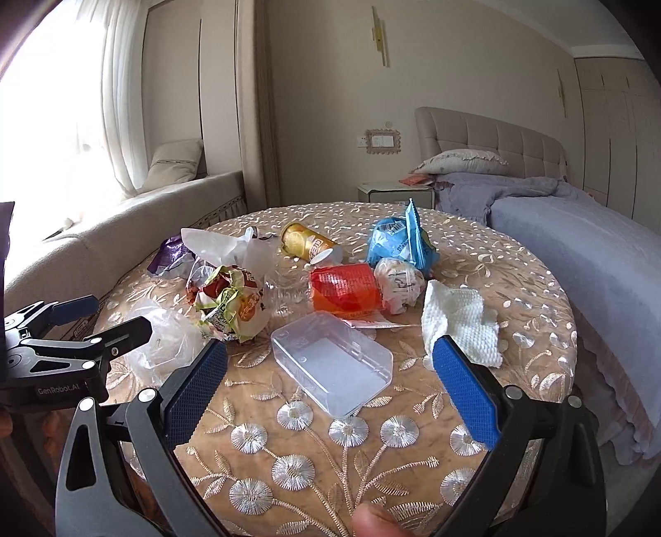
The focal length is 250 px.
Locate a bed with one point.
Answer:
(578,248)

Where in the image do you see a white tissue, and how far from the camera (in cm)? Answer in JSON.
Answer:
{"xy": [459, 326], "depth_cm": 19.0}

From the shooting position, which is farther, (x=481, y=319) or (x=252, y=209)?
(x=252, y=209)

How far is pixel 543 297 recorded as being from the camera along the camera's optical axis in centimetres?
23.3

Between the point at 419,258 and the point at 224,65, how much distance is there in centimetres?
161.8

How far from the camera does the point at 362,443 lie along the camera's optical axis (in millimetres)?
127

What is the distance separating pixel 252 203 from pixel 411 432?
4.298ft

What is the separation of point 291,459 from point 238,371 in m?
0.093

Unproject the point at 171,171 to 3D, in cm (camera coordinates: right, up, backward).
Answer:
(-91.1, 58.0, -117.7)

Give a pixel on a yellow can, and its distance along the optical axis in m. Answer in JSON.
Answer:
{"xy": [304, 244], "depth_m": 0.347}

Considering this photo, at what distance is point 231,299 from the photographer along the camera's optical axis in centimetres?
18.8

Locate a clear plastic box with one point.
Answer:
[331, 364]

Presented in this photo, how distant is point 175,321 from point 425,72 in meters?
2.236

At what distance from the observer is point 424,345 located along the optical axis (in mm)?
203

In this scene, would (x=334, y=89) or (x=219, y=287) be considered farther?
(x=334, y=89)

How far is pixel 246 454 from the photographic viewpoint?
12.0 cm

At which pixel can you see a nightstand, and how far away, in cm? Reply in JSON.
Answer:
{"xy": [395, 192], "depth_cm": 156.0}

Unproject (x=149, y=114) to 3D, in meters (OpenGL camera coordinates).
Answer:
(-1.224, 1.069, -1.144)

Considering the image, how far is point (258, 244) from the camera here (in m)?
0.264

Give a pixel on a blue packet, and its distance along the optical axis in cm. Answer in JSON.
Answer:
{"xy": [403, 242], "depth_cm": 28.6}

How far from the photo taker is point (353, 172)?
180.3 centimetres

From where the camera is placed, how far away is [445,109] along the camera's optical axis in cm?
157.3

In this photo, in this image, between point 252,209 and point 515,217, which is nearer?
point 515,217
